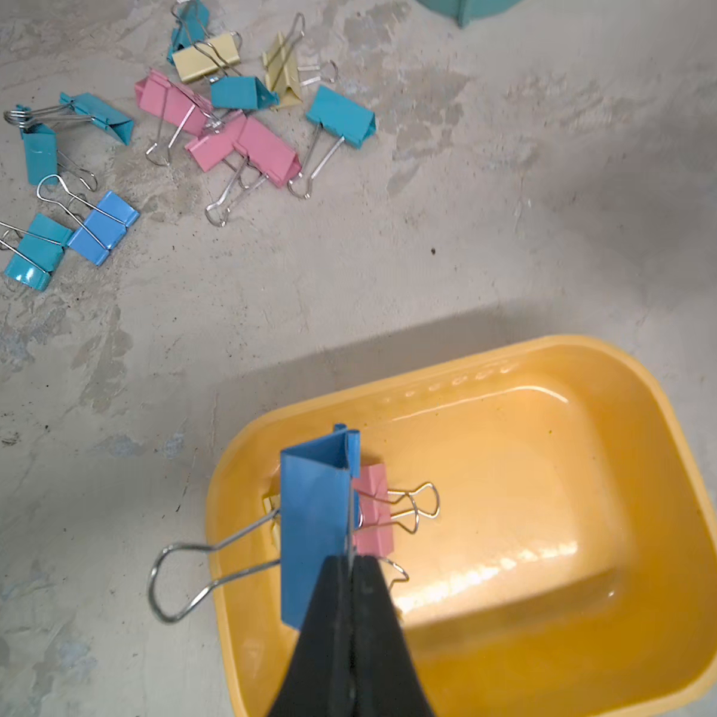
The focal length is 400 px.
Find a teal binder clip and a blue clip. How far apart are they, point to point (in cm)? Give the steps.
Teal binder clip: pixel (235, 93), depth ~ 29.8 cm
Blue clip: pixel (112, 120), depth ~ 31.4 cm
Difference across the image ~ 10.2 cm
Depth difference = 31.4 - 29.8 = 1.6 cm
Total distance = sqrt(difference across the image**2 + depth difference**2) = sqrt(10.2**2 + 1.6**2) = 10.3 cm
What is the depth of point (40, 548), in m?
0.268
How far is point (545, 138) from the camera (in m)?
0.309
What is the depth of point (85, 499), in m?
0.273
